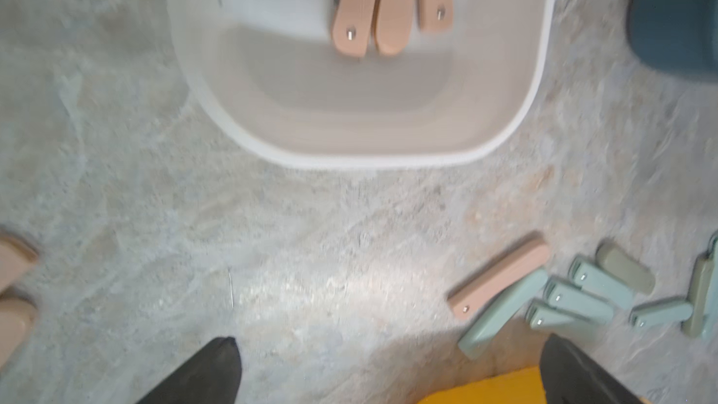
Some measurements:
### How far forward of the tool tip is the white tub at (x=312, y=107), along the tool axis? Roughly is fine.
12 centimetres ahead.

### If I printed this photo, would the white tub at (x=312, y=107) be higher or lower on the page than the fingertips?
In the photo, the white tub at (x=312, y=107) appears higher than the fingertips.

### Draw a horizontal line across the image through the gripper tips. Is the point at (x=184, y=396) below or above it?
In the image, the point at (x=184, y=396) is below the gripper tips.

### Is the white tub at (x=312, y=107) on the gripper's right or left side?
Left.

